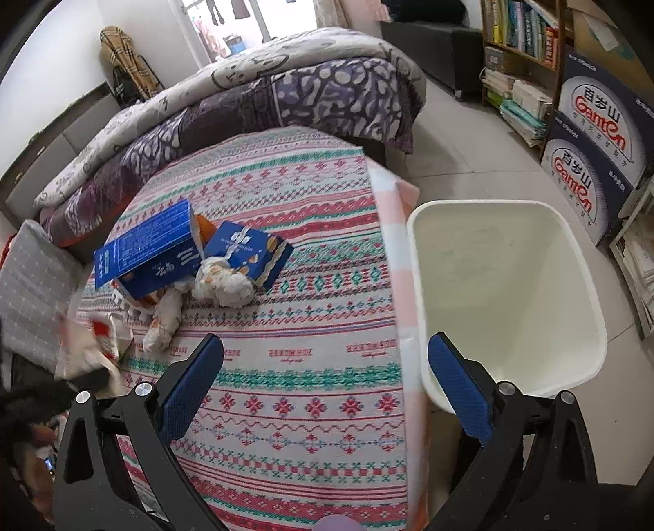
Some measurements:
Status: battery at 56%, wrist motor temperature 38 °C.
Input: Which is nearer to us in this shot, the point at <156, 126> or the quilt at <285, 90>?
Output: the quilt at <285, 90>
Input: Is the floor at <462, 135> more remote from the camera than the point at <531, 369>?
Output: yes
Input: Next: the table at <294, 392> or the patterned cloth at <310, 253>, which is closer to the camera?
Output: the table
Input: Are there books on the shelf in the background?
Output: Yes, there are books standing on the shelf.
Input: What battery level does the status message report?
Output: The battery level is reported as 56%.
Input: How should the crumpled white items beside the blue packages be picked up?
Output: Grip them gently so that they are not squashed or torn.
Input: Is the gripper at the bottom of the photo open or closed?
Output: The gripper is open, with its blue-padded fingers spread apart.
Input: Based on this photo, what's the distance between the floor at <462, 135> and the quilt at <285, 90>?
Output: 68.4 centimeters
